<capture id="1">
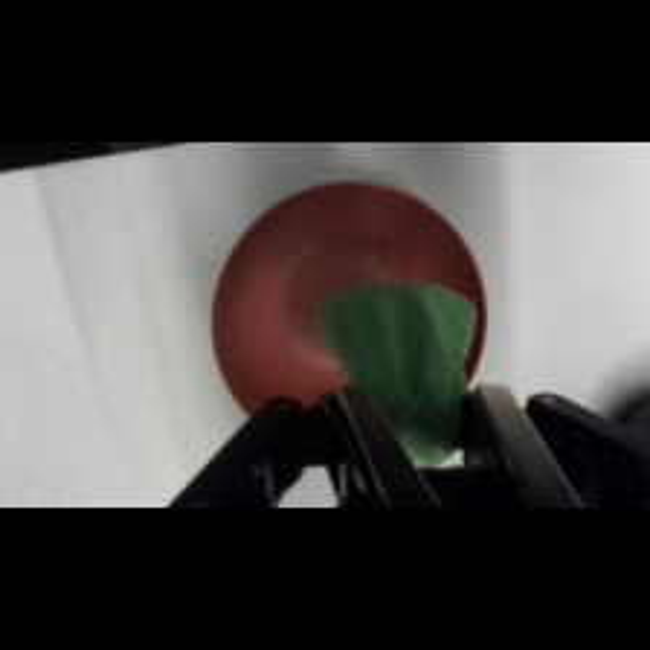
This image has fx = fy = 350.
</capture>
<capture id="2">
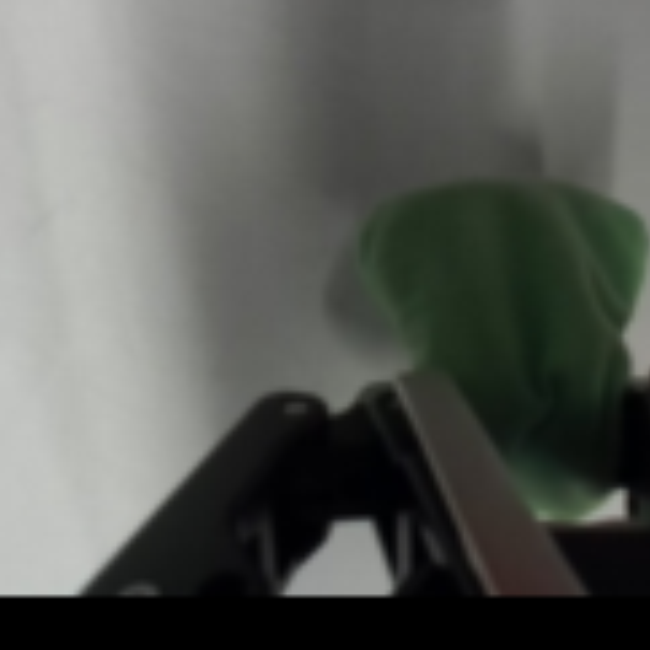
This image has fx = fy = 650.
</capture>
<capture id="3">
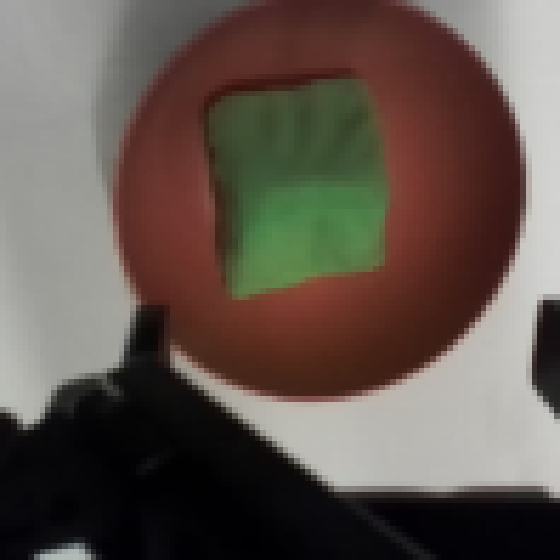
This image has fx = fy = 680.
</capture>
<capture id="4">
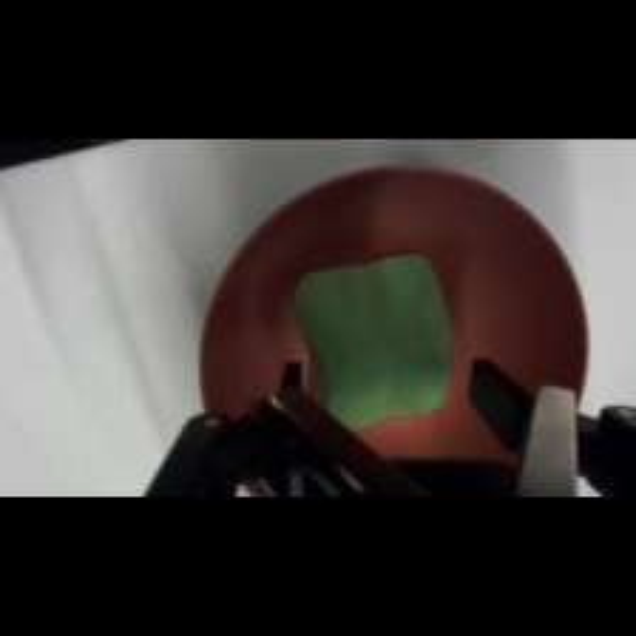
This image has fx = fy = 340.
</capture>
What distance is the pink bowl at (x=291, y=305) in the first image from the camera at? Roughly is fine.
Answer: Roughly 11 inches.
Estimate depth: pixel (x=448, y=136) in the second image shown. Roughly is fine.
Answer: Roughly 8 inches.
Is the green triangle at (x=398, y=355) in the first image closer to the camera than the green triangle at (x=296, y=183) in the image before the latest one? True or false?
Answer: True.
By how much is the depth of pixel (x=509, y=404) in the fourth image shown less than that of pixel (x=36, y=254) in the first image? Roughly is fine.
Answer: 5 inches.
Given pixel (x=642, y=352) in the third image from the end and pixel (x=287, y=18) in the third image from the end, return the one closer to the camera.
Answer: Pixel (x=287, y=18) in the third image from the end.
